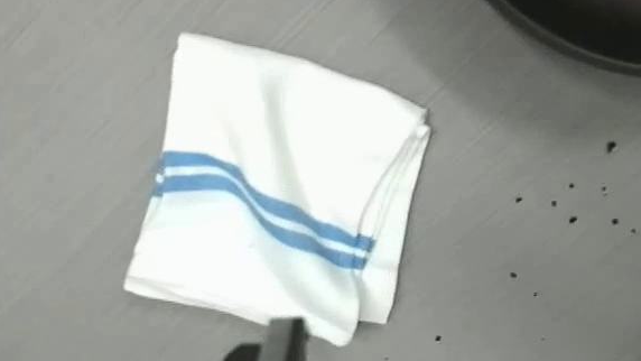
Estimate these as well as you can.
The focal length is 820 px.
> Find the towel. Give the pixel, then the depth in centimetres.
266,209, 46.5 cm
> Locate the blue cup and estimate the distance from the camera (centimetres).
I can't tell, because I don't see any blue cup.
